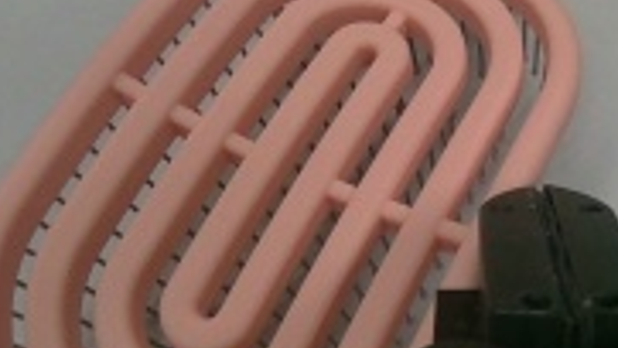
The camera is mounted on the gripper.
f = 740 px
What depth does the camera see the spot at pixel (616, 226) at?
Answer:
8.7 centimeters
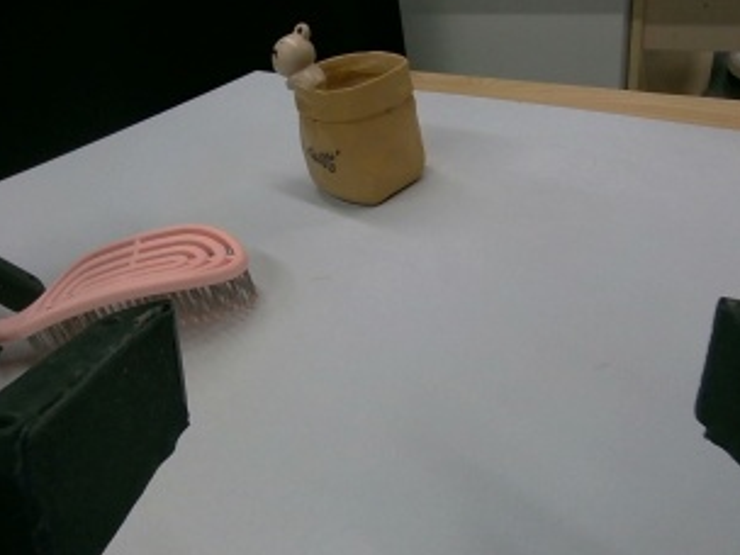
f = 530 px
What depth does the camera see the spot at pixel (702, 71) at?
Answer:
165.5 centimeters
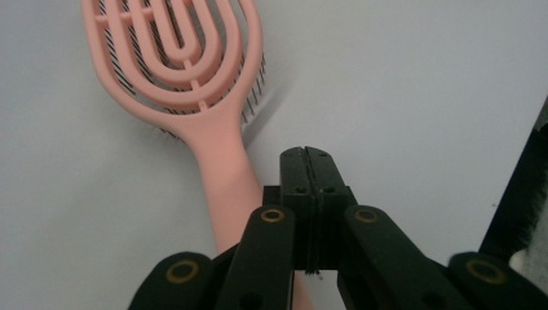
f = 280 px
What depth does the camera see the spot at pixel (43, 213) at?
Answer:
12.7 centimeters
